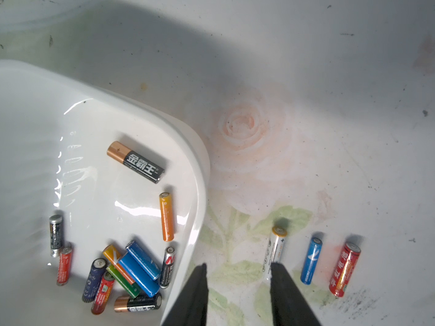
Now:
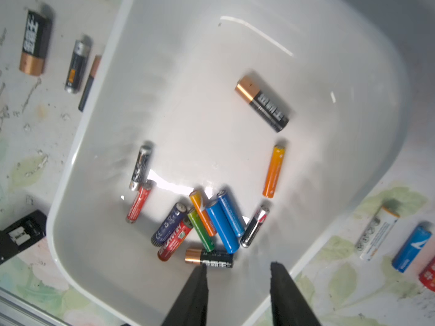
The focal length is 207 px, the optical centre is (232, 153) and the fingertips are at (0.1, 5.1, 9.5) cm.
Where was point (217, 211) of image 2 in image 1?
[128, 261]
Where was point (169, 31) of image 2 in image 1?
[30, 122]
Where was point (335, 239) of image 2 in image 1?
[245, 263]
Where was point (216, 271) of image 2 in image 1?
[145, 313]
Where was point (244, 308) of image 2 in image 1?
out of view
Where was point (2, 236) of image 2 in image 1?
out of view
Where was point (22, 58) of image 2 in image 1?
out of view
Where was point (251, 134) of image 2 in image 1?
[138, 188]
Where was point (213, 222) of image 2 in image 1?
[129, 271]
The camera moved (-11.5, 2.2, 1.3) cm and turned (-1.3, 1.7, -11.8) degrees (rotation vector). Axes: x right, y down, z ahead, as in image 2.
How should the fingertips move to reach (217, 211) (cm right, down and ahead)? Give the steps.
Same point in image 1: (128, 261)
Lens distortion: small
Without the rotation = (128, 261) rotated by (1.3, -1.7, 11.8) degrees = (102, 233)
Parallax in x = 102 − 217 = -115 px
Pixels from centre = 102 − 232 = -130 px
Depth = (focal length × move right − pixels from centre × move ahead) / parallax = (207 × (-11.5) − (-130) × 1.3) / (-115) = (-2380.5 − (-169)) / (-115) = -2211.5 / (-115) = 19.2 cm
Right of the camera ≈ -1.4 cm
Down from the camera ≈ 5.0 cm
From the fingertips = (right, down, depth) − fingertips = (-1.4, 5.0, 19.2) − (0.1, 5.1, 9.5) = (-1.5, -0.1, 9.7) cm
Between the fingers? no
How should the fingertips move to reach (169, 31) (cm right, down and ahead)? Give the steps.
Same point in image 1: (30, 122)
Lens distortion: small
Without the rotation = (30, 122) rotated by (1.3, -1.7, 11.8) degrees = (28, 73)
Parallax in x = 28 − 169 = -141 px
Pixels from centre = 28 − 232 = -204 px
Depth = (focal length × move right − pixels from centre × move ahead) / parallax = (207 × (-11.5) − (-204) × 1.3) / (-141) = (-2380.5 − (-265.2)) / (-141) = -2115.3 / (-141) = 15.0 cm
Right of the camera ≈ -4.6 cm
Down from the camera ≈ -8.3 cm
From the fingertips = (right, down, depth) − fingertips = (-4.6, -8.3, 15.0) − (0.1, 5.1, 9.5) = (-4.7, -13.4, 5.5) cm
Between the fingers? no
